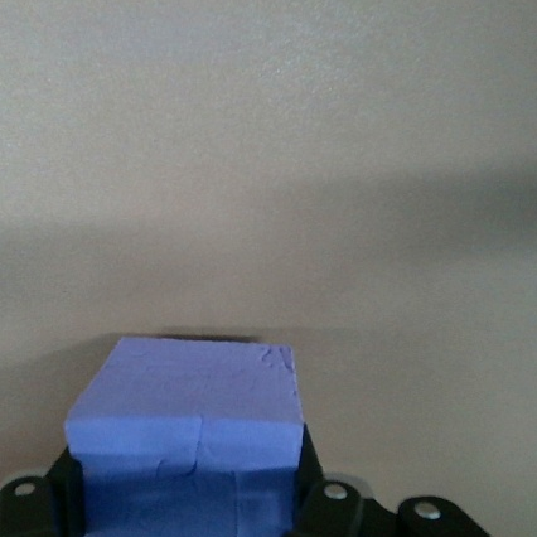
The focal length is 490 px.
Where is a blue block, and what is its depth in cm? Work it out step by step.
Location: (184, 433)
Endpoints: (72, 455), (299, 455)
Span in the image = 299 - 72 = 227 px
True span: about 6.0 cm
Distance from the camera = focal length * true span / span in the image = 490 * 6.0 / 227 = 13.0 cm
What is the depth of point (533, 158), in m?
0.189
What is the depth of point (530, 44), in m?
0.179
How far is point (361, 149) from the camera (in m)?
0.184
